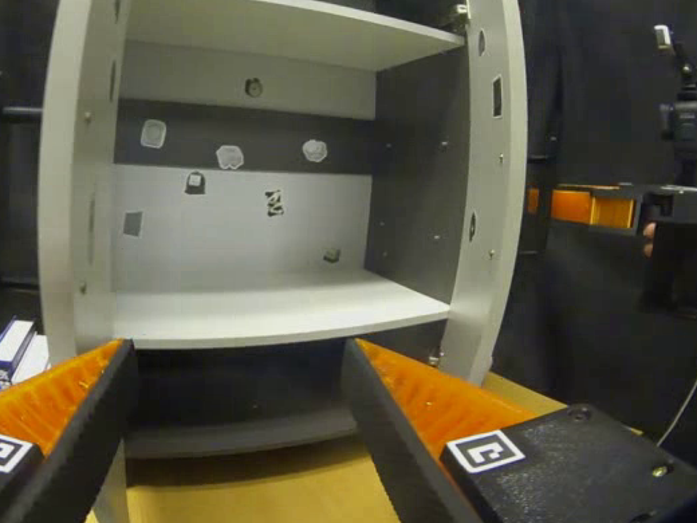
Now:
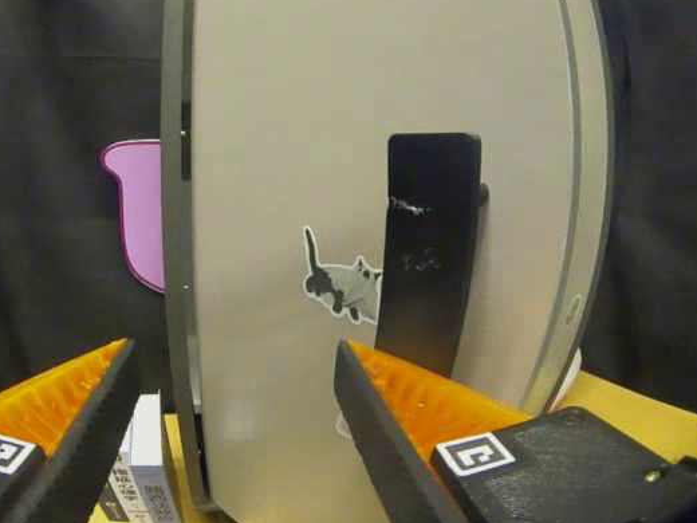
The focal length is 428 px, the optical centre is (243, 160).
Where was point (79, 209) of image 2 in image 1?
[25, 186]
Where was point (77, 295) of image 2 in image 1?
[18, 260]
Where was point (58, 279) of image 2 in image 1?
[2, 245]
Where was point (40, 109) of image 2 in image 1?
[1, 96]
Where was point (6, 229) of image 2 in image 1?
out of view
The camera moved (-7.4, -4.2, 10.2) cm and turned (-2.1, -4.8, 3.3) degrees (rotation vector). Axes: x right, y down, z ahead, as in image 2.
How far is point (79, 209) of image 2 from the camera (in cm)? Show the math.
In image 1: (25, 186)
Lens distortion: too large to triangulate
Depth ≈ 61.5 cm
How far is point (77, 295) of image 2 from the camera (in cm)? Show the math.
In image 1: (18, 260)
Lens distortion: too large to triangulate
Depth ≈ 61.8 cm
